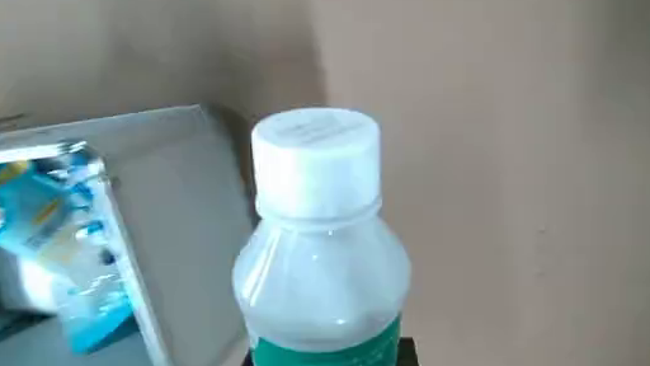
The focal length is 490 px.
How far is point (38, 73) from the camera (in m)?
0.371
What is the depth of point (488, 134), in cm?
29.1
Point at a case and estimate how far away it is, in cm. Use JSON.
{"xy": [177, 212], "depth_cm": 27.5}
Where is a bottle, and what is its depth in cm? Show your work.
Pixel: (320, 276)
Edge pixels: (238, 298), (404, 298)
Apparent size = 404 - 238 = 166 px
True size ~ 3.8 cm
Depth = focal length * true size / apparent size = 490 * 3.8 / 166 = 11.2 cm
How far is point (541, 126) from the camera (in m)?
0.281
